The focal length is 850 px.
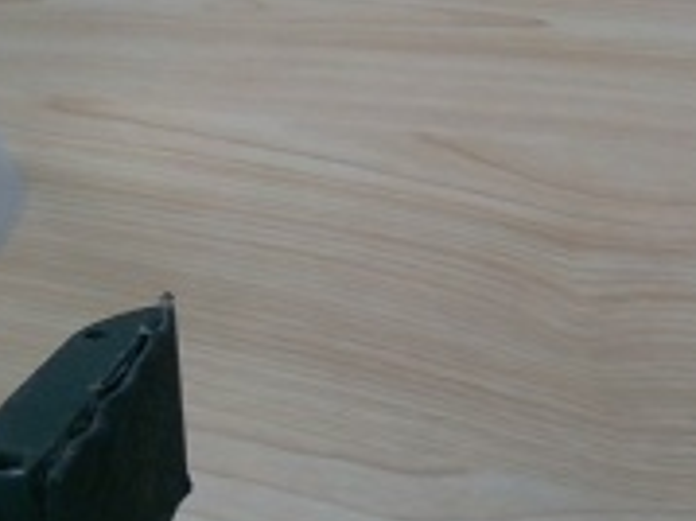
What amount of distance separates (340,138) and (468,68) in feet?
0.15

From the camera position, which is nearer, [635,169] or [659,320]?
[659,320]

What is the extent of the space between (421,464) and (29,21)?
0.719 ft

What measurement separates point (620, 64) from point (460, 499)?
0.467 ft

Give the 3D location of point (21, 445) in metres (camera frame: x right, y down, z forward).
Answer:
(-0.026, 0.015, 0.069)

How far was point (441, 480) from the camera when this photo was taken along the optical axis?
165mm

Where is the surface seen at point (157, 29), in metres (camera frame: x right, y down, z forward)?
(-0.062, -0.076, 0.286)

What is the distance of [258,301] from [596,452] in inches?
3.35

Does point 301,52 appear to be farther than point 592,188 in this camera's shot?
Yes

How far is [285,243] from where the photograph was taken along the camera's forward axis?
0.21 m

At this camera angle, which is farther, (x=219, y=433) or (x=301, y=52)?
(x=301, y=52)

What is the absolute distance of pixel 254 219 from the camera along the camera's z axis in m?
0.22

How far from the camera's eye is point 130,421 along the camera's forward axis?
8.3 cm

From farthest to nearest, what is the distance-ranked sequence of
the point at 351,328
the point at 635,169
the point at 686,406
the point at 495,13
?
the point at 495,13, the point at 635,169, the point at 351,328, the point at 686,406

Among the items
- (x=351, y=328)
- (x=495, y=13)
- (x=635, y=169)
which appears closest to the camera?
(x=351, y=328)

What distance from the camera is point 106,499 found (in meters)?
0.08

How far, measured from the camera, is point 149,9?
0.969 feet

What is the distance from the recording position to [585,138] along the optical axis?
0.22 m

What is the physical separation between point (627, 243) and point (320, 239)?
75mm

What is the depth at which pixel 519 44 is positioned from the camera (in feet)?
0.84

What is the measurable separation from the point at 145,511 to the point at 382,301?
11.5 cm

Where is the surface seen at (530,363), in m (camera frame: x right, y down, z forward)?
(0.040, 0.022, 0.180)

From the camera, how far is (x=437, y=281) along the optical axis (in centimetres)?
19.8
